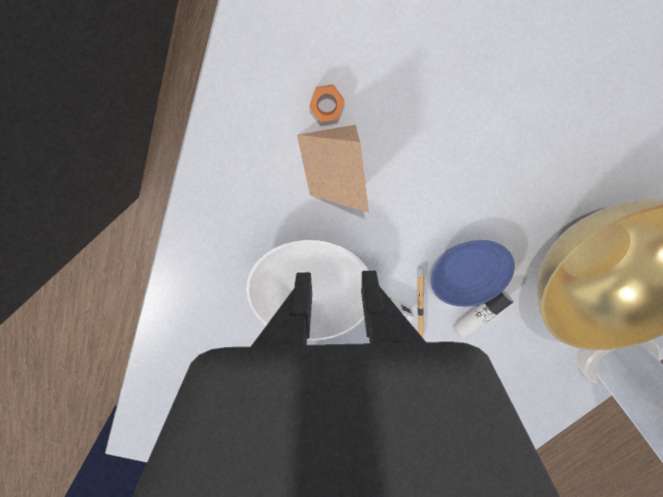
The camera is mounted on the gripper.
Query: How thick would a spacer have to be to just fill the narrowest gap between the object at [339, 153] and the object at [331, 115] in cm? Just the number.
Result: 1.0
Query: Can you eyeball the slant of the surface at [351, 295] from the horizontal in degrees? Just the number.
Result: 41
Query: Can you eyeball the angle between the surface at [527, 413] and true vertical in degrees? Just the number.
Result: 90
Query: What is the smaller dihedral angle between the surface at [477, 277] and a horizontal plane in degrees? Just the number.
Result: 1
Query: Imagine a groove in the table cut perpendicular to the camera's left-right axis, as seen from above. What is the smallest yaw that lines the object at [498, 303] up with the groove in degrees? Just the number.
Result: 38
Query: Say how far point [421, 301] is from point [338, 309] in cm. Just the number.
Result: 9.7
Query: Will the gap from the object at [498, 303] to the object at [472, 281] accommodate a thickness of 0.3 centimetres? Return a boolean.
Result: True
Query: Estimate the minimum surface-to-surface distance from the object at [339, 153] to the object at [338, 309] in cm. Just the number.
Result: 3.9
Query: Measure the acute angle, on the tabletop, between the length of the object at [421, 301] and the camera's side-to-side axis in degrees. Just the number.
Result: 82
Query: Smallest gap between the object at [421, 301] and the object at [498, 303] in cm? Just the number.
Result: 3.6
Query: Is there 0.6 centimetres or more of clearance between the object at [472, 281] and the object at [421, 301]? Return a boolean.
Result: True
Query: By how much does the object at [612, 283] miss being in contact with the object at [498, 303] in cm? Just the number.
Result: 2.8
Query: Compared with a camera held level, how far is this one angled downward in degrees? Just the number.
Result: 58
